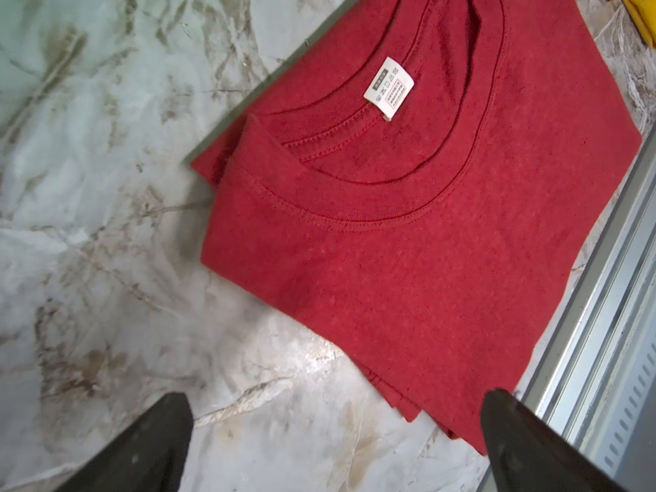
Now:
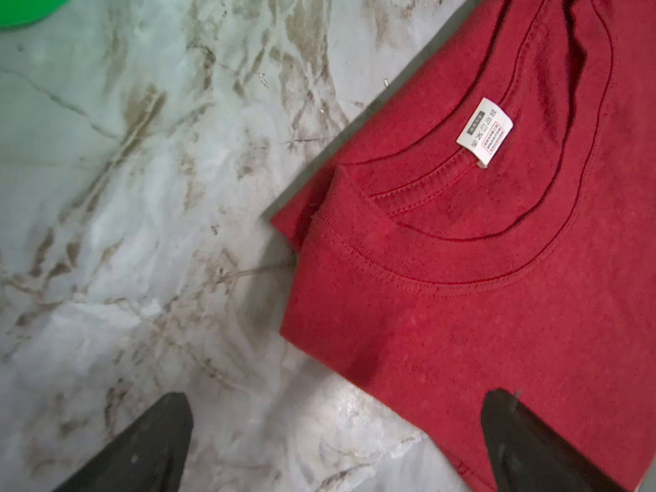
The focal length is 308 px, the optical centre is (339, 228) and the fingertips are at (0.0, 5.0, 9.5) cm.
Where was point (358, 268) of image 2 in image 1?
[271, 206]
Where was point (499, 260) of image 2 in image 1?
[401, 201]
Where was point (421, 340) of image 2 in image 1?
[331, 269]
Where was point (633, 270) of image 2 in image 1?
[519, 212]
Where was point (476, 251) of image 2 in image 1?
[380, 193]
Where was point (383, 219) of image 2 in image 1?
[294, 164]
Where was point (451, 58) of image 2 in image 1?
[359, 19]
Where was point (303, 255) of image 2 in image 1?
[219, 193]
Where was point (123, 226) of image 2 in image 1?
[46, 159]
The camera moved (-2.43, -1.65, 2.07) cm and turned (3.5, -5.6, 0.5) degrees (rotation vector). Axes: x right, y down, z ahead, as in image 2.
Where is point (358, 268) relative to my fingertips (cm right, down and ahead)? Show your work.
In image 1: (271, 206)
Lens distortion: small
Without the rotation = (271, 206) rotated by (-3.5, 5.6, -0.5) degrees = (302, 226)
Shift in x = 302 − 358 = -56 px
Pixels from centre = 302 − 339 = -37 px
Depth = (focal length × move right − pixels from centre × move ahead) ÷ shift = (308 × (-2.43) − (-37) × 2.07) ÷ (-56) = (-748.44 − (-76.59)) ÷ (-56) = -671.85 ÷ (-56) = 12.0 cm
Right of the camera = (x − centre x) × depth ÷ focal length = (358 − 339) × 12.0 ÷ 308 = 0.7 cm
Down from the camera = (y − centre y) × depth ÷ focal length = (268 − 228) × 12.0 ÷ 308 = 1.6 cm
Offset = (right, down, depth) − fingertips = (0.7, 1.6, 12.0) − (0.0, 5.0, 9.5) = (0.7, -3.4, 2.5) cm
Between the fingers? no
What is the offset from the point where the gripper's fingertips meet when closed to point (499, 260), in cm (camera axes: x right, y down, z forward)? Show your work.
In image 1: (401, 201)
Lens distortion: small
Without the rotation = (401, 201) rotated by (-3.5, 5.6, -0.5) degrees = (433, 219)
Shift in x = 433 − 499 = -66 px
Pixels from centre = 433 − 339 = 94 px
Depth = (focal length × move right − pixels from centre × move ahead) ÷ shift = (308 × (-2.43) − 94 × 2.07) ÷ (-66) = (-748.44 − 194.58) ÷ (-66) = -943.02 ÷ (-66) = 14.3 cm
Right of the camera = (x − centre x) × depth ÷ focal length = (499 − 339) × 14.3 ÷ 308 = 7.4 cm
Down from the camera = (y − centre y) × depth ÷ focal length = (260 − 228) × 14.3 ÷ 308 = 1.5 cm
Offset = (right, down, depth) − fingertips = (7.4, 1.5, 14.3) − (0.0, 5.0, 9.5) = (7.4, -3.5, 4.8) cm
Between the fingers? no
